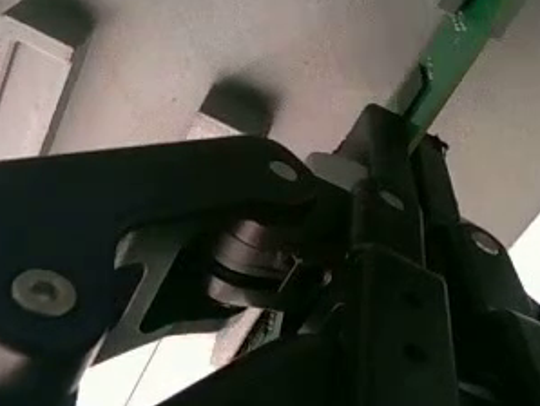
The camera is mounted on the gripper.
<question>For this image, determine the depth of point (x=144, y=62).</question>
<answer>17.4 centimeters</answer>
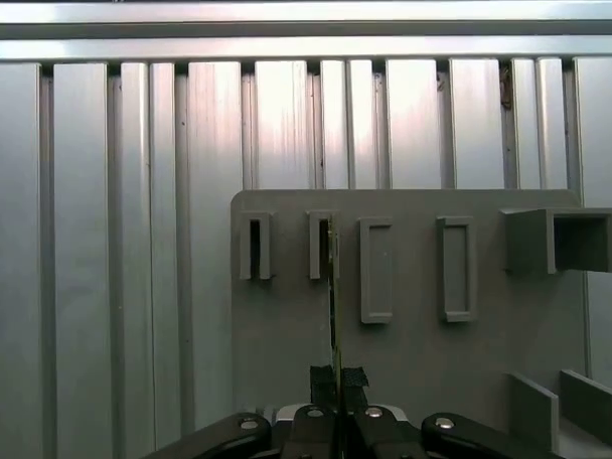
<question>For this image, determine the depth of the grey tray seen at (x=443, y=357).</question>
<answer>22.9 centimeters</answer>
